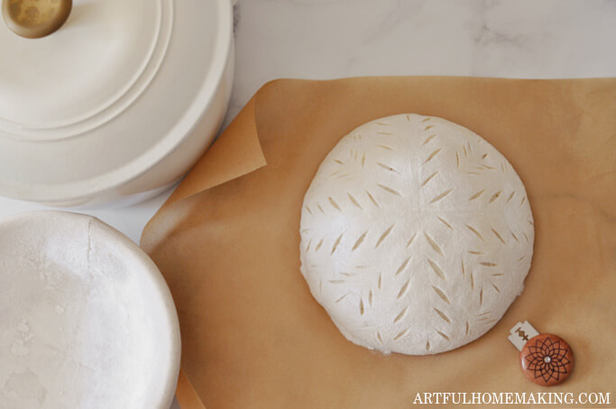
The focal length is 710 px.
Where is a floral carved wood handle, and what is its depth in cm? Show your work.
Position in the image: (547, 359)
Opposite edges: (521, 350), (572, 369)
Size in the image = sqrt((572 - 521)^2 + (369 - 350)^2) = 54 px
Physical size: about 4.6 cm
Depth = focal length * physical size / size in the image = 710 * 4.6 / 54 = 60.5 cm
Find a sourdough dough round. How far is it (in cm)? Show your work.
Position in the image: (416, 235)
Opposite edges: (410, 114), (419, 354)
Size in the image = sqrt((419 - 410)^2 + (354 - 114)^2) = 240 px
Physical size: about 20.1 cm
Depth = focal length * physical size / size in the image = 710 * 20.1 / 240 = 59.5 cm
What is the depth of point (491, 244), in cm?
59.0
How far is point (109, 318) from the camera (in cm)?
61.8
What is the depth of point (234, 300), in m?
0.643
